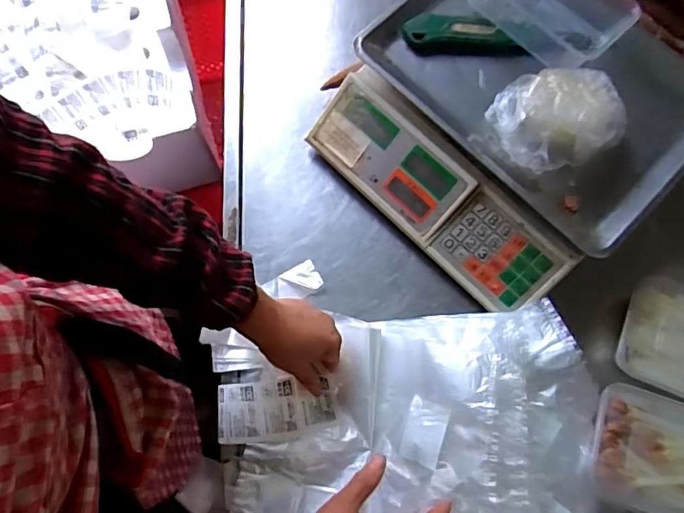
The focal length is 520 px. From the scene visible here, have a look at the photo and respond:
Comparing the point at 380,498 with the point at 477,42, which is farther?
the point at 477,42

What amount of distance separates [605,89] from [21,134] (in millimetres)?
483

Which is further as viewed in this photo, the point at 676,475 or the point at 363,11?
the point at 363,11

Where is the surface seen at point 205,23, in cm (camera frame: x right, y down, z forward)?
(-26.5, -45.4, 101.7)

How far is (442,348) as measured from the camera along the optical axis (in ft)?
1.64

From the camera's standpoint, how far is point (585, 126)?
46.9 centimetres

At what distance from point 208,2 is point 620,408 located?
0.94m

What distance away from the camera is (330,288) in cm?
58.3

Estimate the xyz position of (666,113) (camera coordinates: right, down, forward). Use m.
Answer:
(0.335, -0.148, 0.538)

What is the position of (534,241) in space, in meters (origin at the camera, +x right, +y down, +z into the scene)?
(0.196, -0.016, 0.529)

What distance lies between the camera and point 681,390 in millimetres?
518

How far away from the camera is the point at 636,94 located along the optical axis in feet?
1.80

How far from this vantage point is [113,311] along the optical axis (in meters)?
0.45

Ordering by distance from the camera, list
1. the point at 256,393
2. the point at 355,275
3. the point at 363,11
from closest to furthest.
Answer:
the point at 256,393, the point at 355,275, the point at 363,11

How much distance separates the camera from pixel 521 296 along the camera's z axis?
0.54 m

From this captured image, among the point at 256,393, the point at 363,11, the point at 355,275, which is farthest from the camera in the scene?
the point at 363,11

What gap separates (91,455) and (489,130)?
1.479 feet

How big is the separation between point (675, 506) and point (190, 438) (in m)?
0.52

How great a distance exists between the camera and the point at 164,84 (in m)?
0.73

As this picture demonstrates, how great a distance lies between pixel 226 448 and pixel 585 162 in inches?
18.13

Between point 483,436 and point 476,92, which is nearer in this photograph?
point 483,436

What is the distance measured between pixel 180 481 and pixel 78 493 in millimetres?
263

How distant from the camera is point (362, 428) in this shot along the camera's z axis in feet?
1.74
